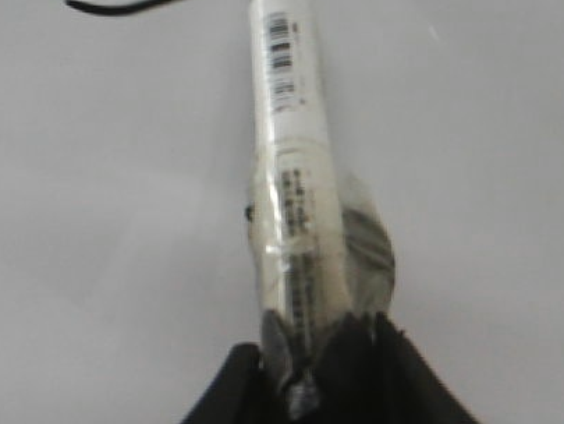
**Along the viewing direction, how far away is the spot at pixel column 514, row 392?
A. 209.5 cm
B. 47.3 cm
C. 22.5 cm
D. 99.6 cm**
C.

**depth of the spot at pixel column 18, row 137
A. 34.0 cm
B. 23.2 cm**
B.

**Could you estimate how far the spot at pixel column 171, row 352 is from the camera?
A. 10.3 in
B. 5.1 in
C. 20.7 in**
A.

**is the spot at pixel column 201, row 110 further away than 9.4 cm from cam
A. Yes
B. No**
A.

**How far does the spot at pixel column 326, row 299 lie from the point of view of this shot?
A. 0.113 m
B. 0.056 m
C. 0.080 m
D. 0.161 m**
A.

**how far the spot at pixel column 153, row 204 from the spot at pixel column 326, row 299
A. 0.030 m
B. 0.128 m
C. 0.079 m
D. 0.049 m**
B.

